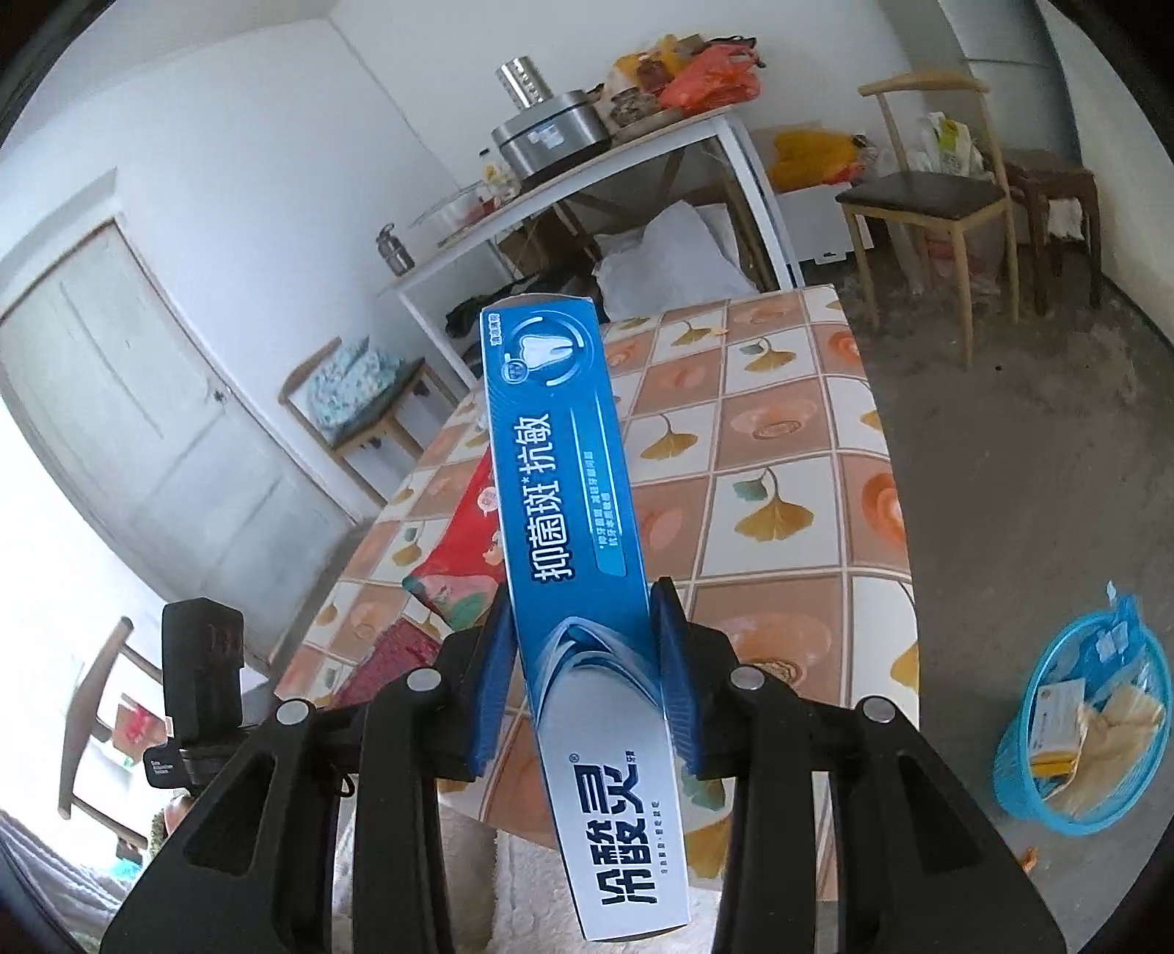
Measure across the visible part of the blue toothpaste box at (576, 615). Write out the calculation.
Physical size ≈ 3.5 cm
Opposite edges: (516, 626), (648, 604)
Apparent size = √((648 − 516)² + (626 − 604)²) = 134 px
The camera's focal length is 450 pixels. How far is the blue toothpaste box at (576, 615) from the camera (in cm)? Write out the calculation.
Depth = focal length × physical size ÷ apparent size = 450 × 3.5 ÷ 134 = 11.8 cm
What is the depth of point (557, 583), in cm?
11.4
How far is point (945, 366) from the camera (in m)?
0.814
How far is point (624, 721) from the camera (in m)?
0.106
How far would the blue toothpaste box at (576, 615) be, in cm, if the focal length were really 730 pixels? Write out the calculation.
Depth = focal length × physical size ÷ apparent size = 730 × 3.5 ÷ 134 = 19.1 cm
